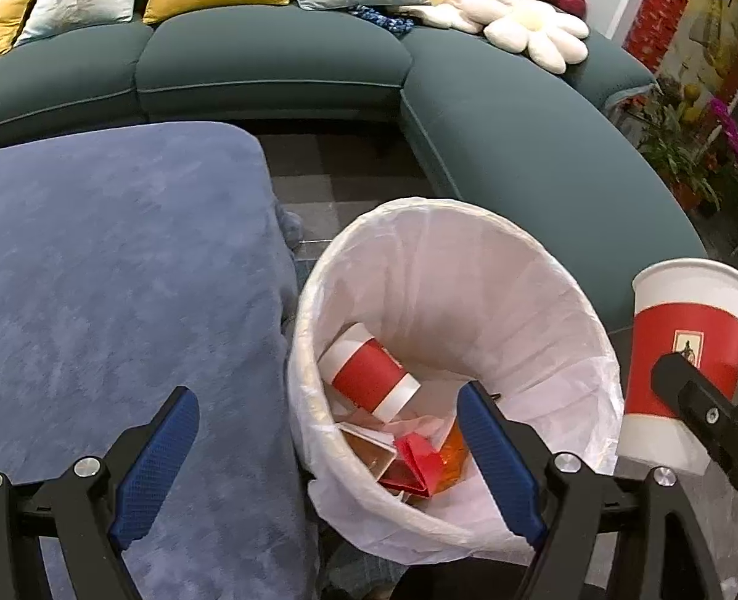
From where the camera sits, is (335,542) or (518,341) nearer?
(518,341)

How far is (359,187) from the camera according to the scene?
108.3 centimetres

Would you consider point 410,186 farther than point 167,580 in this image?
Yes

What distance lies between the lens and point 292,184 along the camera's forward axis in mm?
1035

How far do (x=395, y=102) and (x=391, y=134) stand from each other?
0.316 m

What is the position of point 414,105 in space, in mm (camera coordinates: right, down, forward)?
(118, -462, 826)

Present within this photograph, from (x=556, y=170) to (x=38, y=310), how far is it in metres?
0.826

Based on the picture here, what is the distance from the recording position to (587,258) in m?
0.553

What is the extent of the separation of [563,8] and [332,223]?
1510 mm

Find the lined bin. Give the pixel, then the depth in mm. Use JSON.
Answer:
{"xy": [539, 326], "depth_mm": 327}

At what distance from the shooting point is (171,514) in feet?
0.662

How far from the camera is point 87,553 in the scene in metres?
0.043

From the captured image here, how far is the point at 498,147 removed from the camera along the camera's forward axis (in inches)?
25.68

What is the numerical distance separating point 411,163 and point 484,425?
1212 mm

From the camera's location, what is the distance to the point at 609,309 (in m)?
0.547

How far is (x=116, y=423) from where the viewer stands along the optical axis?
0.222m

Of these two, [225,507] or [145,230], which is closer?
[225,507]

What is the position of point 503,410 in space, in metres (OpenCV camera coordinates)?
(0.136, 0.110, 0.352)
